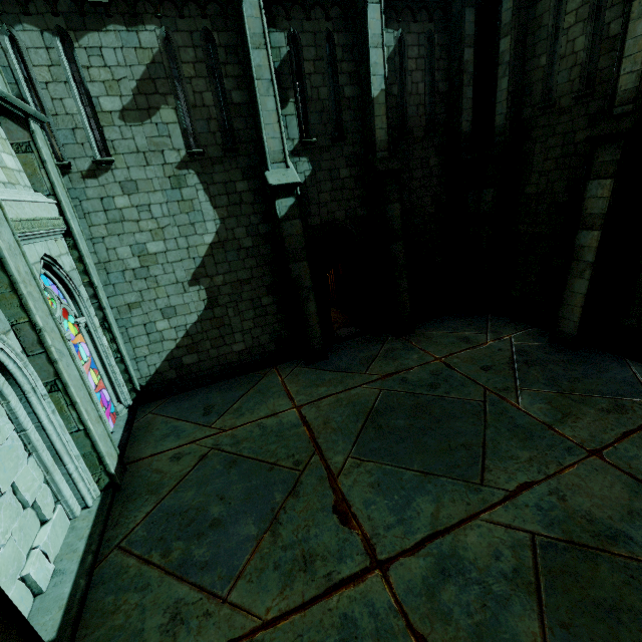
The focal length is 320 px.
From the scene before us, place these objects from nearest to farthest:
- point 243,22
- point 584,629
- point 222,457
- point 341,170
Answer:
1. point 584,629
2. point 222,457
3. point 243,22
4. point 341,170

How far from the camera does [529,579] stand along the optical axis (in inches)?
159

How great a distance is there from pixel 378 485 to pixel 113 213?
28.3 ft

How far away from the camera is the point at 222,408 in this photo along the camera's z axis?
8.34 metres

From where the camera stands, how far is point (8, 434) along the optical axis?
4699mm

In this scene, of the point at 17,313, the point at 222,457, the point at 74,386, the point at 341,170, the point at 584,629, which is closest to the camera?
the point at 584,629

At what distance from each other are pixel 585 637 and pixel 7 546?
23.3 ft

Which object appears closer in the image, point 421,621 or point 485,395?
point 421,621

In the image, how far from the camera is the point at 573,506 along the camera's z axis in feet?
15.8

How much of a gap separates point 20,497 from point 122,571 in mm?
1847

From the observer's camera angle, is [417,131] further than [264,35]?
Yes

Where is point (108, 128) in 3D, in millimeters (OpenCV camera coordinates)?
(-4960, -4491, 7504)

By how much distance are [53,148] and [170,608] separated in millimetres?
9395

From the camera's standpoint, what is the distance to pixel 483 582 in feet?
13.3

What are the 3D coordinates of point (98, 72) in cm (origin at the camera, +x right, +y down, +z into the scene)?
(-495, -553, 716)

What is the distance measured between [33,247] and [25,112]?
9.73 ft

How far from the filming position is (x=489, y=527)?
4.68 metres

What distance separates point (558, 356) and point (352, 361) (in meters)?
5.46

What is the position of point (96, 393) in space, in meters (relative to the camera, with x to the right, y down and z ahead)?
(-5.64, 1.83, 8.07)

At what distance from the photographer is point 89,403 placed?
234 inches

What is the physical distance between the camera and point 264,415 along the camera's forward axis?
7828mm

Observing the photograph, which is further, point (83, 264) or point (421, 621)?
point (83, 264)

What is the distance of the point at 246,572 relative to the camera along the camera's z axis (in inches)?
179
